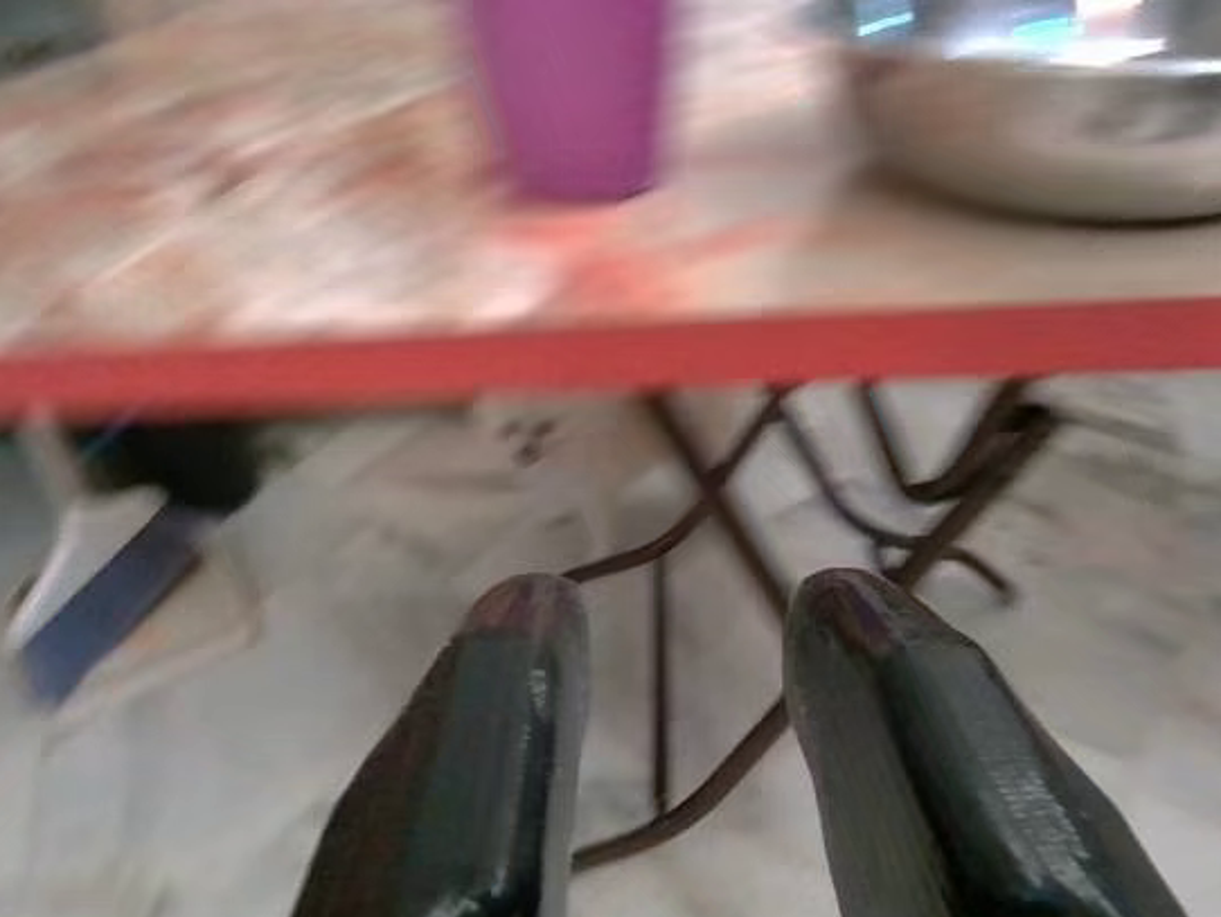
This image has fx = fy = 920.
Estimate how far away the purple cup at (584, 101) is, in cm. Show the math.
Physical size ~ 5.1 cm
Endpoints: (487, 101), (663, 101)
Apparent size = 663 - 487 = 176 px
Distance = focal length * physical size / apparent size = 920 * 5.1 / 176 = 26.7 cm
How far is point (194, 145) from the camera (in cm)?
38.2
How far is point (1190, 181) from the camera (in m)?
0.214
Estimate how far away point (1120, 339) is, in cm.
21.0
